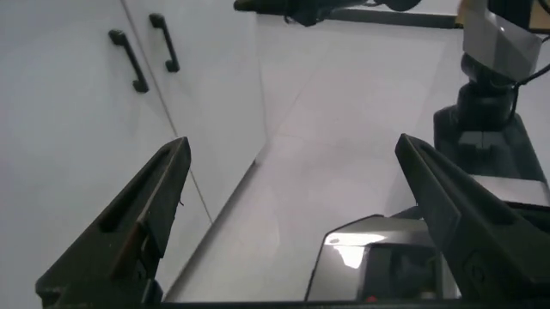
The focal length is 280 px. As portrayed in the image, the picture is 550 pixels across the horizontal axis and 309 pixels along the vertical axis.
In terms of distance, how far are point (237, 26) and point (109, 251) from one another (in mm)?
759

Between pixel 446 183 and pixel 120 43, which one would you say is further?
pixel 120 43

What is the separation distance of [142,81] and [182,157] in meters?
0.400

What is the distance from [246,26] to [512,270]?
0.812 meters

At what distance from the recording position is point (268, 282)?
806mm

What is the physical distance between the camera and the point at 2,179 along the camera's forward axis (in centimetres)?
32.6

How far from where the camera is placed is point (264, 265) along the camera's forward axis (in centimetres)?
84.4

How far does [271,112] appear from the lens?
1.372 meters

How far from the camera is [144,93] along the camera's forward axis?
495 mm

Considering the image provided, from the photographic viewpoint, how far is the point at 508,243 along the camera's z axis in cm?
6.9

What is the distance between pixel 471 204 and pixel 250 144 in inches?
35.26

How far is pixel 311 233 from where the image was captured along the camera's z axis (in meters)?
0.912

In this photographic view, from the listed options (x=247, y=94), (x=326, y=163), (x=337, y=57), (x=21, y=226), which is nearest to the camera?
(x=21, y=226)

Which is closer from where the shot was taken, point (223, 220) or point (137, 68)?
point (137, 68)

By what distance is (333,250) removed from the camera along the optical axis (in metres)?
0.603

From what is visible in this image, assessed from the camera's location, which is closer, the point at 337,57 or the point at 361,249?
the point at 361,249

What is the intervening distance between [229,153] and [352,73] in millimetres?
1102

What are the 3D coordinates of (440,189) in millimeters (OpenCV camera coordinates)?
(55, 10, 91)

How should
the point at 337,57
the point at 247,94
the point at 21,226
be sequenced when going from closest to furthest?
the point at 21,226, the point at 247,94, the point at 337,57

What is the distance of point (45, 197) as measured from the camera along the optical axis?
0.375m

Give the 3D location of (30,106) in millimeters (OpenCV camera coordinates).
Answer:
(-296, -63, 335)

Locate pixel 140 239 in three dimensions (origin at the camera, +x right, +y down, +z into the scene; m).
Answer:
(-0.039, 0.024, 0.081)

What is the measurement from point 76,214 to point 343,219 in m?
0.760
